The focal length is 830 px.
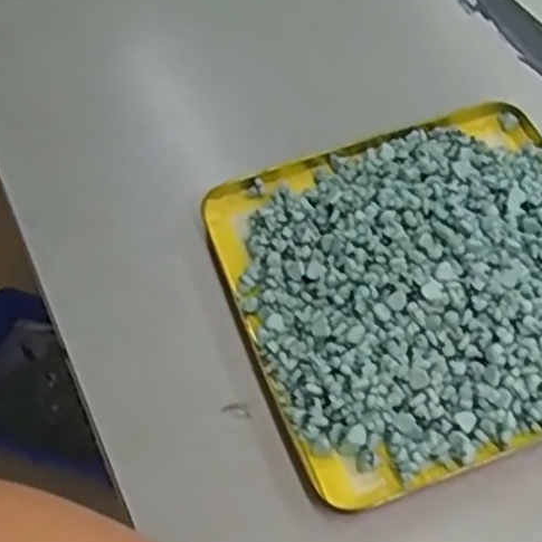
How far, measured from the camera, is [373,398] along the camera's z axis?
45.9cm

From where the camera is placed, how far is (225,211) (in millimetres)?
568

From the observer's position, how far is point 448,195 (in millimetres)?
533

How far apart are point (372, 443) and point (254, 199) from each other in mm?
198

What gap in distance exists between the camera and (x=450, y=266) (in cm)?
49.0

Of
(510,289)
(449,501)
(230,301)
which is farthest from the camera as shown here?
(230,301)

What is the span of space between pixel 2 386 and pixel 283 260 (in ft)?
3.273

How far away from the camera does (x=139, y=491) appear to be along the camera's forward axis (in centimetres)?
47.5

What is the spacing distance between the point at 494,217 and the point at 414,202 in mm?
52

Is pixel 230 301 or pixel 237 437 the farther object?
pixel 230 301

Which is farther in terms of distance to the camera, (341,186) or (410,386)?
(341,186)

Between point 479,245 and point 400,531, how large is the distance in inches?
6.99

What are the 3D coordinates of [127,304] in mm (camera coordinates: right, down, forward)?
(-93, 22, 557)

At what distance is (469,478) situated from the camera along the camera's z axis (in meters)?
0.439

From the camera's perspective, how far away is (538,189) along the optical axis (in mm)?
541

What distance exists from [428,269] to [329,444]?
0.119 meters

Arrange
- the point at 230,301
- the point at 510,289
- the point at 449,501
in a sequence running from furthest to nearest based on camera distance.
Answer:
the point at 230,301
the point at 510,289
the point at 449,501

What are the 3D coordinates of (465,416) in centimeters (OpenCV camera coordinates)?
(10.8, 8.1, 45.3)

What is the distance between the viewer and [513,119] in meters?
0.591

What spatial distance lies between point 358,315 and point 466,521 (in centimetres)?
13.2

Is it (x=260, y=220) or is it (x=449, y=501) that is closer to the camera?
(x=449, y=501)

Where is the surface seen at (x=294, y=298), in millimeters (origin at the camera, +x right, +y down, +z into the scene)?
(15, 17, 514)

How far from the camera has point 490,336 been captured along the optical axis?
0.469 m
